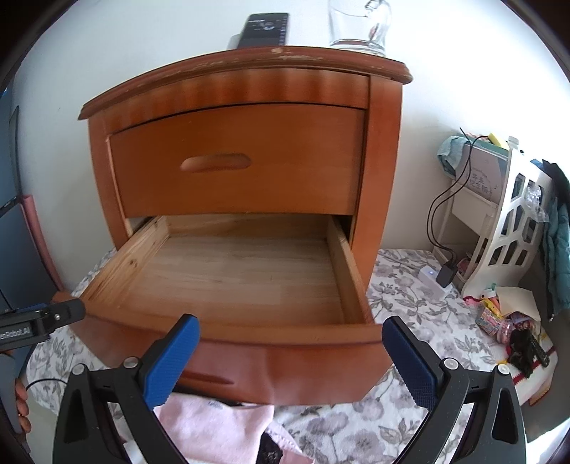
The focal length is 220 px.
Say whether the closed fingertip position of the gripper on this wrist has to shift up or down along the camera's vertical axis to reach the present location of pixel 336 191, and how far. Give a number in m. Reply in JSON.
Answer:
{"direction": "up", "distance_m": 0.115}

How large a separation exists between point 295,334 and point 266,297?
0.166 meters

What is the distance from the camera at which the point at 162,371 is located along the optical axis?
6.7 centimetres

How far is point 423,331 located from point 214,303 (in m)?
0.461

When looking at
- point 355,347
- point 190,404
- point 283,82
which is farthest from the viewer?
point 283,82

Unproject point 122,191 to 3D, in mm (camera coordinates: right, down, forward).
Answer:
(-273, -98, 272)

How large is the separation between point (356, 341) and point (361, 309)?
2.92 inches

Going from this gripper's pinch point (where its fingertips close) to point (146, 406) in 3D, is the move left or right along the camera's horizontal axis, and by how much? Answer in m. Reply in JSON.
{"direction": "left", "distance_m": 0.046}

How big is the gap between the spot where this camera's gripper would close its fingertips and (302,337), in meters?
0.025

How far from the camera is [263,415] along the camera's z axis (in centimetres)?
19.7

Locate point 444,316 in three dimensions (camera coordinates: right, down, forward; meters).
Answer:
(0.411, 0.172, 0.452)

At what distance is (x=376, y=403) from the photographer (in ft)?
0.980

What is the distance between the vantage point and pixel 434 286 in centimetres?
52.2

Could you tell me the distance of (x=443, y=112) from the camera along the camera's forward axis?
46.3cm

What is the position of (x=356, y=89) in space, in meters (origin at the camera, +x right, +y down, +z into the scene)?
(0.080, -0.193, 0.199)

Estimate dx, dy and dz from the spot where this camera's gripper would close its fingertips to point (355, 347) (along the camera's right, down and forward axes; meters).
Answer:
(0.045, 0.029, 0.006)

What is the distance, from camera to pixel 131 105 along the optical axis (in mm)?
193

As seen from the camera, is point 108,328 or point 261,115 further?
point 261,115

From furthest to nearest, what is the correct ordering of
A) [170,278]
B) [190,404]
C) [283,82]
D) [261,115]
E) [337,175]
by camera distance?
1. [170,278]
2. [337,175]
3. [261,115]
4. [283,82]
5. [190,404]

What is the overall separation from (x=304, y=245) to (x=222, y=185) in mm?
196

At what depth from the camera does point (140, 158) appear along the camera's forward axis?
24.6 centimetres

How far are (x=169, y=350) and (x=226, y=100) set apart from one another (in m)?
0.262

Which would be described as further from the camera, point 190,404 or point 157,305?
point 157,305

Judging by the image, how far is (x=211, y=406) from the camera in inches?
7.03

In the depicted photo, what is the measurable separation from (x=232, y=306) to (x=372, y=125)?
29.7cm

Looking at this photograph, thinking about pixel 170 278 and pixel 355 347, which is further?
pixel 170 278

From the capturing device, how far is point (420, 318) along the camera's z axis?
453 millimetres
